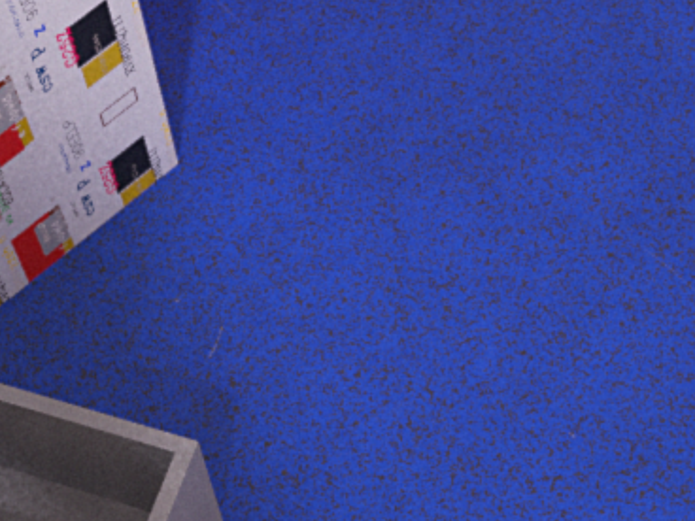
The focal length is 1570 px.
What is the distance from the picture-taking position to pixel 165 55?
76.0cm

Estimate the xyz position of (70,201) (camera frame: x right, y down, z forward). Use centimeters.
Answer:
(-12.1, -2.6, 68.0)

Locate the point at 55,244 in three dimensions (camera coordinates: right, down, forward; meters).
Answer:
(-0.130, -0.007, 0.693)

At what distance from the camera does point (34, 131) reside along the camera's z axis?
63.0 cm

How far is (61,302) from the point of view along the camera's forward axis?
0.691 metres

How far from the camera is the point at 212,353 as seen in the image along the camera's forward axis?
2.212ft

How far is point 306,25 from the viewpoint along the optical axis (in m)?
0.764

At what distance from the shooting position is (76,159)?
66.4 cm

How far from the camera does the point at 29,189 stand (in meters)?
0.652

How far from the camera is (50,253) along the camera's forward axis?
0.694 meters

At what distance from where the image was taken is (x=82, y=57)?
0.623 metres
